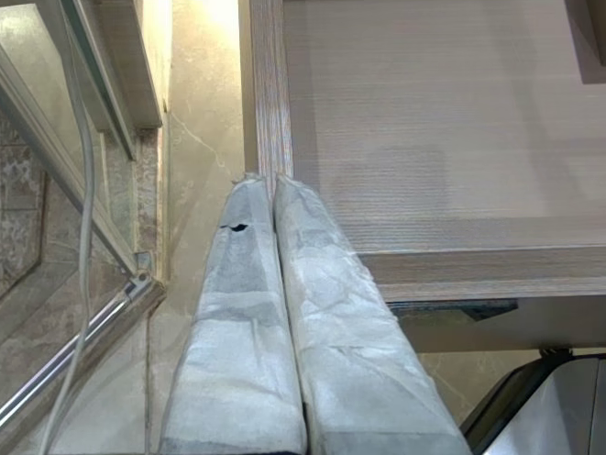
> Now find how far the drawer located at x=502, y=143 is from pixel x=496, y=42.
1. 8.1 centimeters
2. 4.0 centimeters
1
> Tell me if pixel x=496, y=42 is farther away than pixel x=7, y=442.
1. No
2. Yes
1
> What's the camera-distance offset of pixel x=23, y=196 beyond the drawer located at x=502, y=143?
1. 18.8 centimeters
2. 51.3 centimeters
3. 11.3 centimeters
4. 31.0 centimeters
1
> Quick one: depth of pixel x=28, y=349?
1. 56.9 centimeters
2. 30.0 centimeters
1
